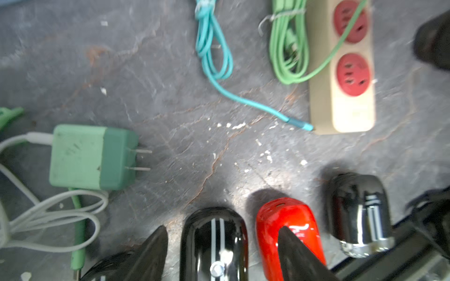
Q1. Could you check whether the red shaver located at (287, 218) is right or left of the gripper in this image?
A1. Right.

Q2. Relative to the red shaver located at (287, 218), is the green charger located at (92, 157) on the left or the right in the image?
A2. Left.

Q3. Looking at this image, would you say the black shaver located at (214, 243) sits more than 0.073 m from the gripper's fingertips in a direct line?
A3. No.

Q4. Judging by the image, which way, down or up, should the black shaver located at (214, 243) go to reach the green charger located at (92, 157)?
A4. Up.

Q5. Down or up in the picture: which way must the red shaver located at (287, 218) go to end up at the green charger located at (92, 157)?
A5. Up.

